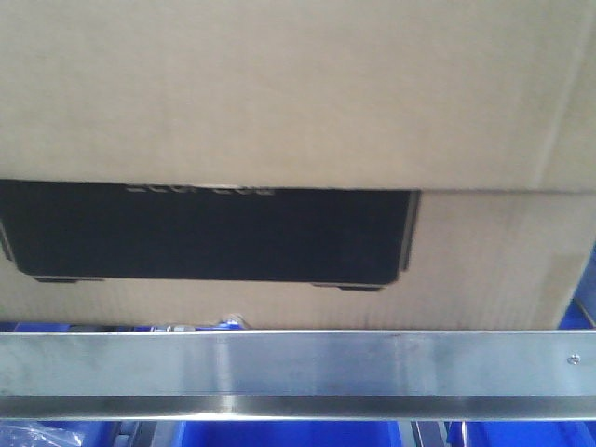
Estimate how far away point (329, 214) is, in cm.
27.1
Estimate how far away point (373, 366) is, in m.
0.329
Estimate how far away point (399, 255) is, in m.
0.282
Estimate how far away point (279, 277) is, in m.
0.294
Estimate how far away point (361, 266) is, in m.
0.287
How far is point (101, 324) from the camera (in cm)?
31.8
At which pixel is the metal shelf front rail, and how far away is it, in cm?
(157, 371), 33.1 cm
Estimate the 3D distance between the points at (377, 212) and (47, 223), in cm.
19.7
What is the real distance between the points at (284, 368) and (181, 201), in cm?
14.5
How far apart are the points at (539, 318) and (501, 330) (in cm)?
2.6
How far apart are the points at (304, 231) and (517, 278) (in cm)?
13.9
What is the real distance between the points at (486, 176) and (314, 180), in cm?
9.2
